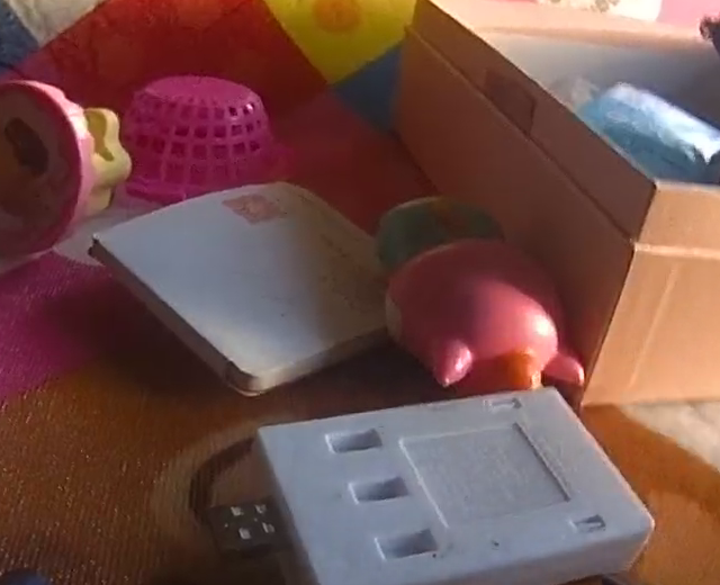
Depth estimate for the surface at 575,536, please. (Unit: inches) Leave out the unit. 6.2
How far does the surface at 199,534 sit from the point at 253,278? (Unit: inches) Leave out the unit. 3.2
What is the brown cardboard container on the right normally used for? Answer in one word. Storage
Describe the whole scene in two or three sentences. Several objects lie on a colourful patterned surface in warm light. A white device with a USB plug is in front, with a flat white item, a glossy pink toy and a pink lattice basket behind it. An open brown box holding something blue stands on the right.
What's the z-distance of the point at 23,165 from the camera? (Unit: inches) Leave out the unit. 9.5
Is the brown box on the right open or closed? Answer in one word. Open
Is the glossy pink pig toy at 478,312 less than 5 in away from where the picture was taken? no
